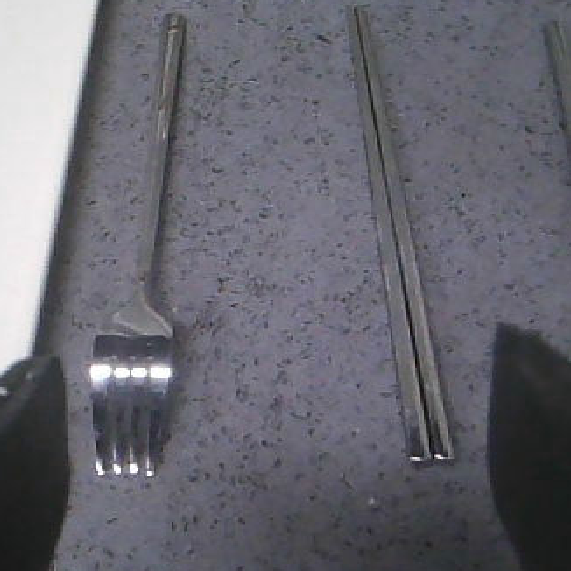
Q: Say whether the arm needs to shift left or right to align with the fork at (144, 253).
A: left
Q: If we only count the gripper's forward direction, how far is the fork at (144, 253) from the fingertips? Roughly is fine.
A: 17 centimetres
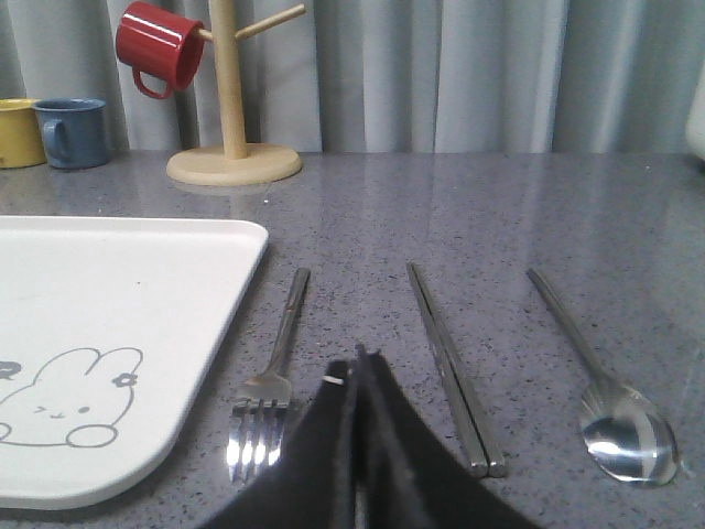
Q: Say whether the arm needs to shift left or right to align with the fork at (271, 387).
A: left
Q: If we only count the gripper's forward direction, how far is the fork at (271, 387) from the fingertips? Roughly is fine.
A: 11 centimetres
